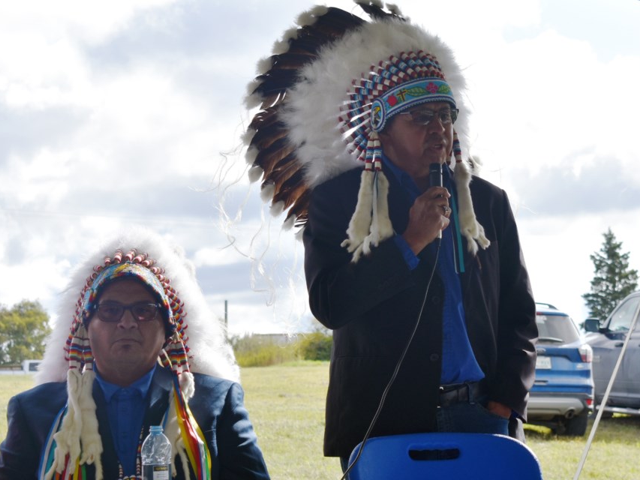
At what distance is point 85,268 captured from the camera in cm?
242

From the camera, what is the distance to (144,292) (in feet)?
7.56

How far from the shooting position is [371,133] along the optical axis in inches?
86.6

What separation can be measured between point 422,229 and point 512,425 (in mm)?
637

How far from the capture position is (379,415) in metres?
1.98

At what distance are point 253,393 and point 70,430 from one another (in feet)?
30.3

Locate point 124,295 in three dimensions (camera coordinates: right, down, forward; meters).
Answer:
(-0.57, 0.16, 2.29)

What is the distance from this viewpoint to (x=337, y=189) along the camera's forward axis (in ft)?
7.17

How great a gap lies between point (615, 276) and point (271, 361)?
87.6 feet

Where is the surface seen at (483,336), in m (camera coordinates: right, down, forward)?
(0.43, 0.26, 2.08)

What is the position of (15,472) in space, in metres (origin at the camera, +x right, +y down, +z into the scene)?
(-0.86, 0.65, 2.21)

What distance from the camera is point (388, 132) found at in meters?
2.22

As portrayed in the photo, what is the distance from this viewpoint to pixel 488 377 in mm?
2089

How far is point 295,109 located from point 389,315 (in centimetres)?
79

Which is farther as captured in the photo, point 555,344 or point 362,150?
point 555,344

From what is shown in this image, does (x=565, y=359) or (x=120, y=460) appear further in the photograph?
(x=565, y=359)

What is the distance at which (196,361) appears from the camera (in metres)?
2.45

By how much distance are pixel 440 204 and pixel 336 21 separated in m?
0.86

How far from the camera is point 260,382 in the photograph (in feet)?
40.0

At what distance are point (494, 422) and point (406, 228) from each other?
1.82 ft

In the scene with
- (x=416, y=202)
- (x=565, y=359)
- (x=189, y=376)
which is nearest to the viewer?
(x=416, y=202)

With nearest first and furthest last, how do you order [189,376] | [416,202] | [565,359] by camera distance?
[416,202], [189,376], [565,359]

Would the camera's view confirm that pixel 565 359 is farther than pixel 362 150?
Yes
